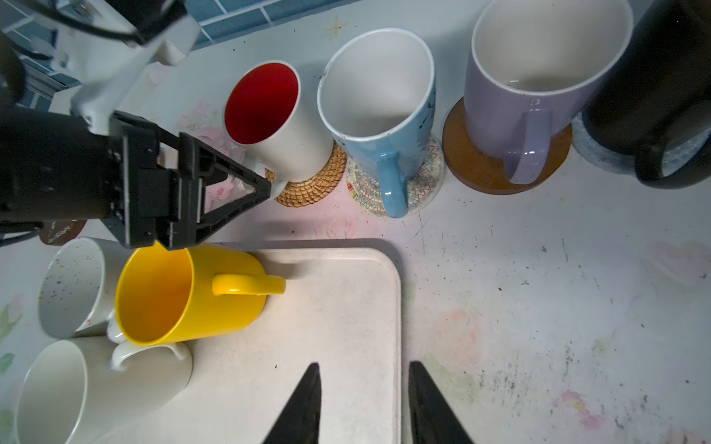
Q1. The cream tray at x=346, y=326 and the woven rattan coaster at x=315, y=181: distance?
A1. 15.5 centimetres

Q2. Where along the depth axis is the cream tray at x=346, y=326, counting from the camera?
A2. 24.6 centimetres

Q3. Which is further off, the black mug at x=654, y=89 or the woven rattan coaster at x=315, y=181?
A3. The woven rattan coaster

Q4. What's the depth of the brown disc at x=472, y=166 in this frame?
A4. 24.0 centimetres

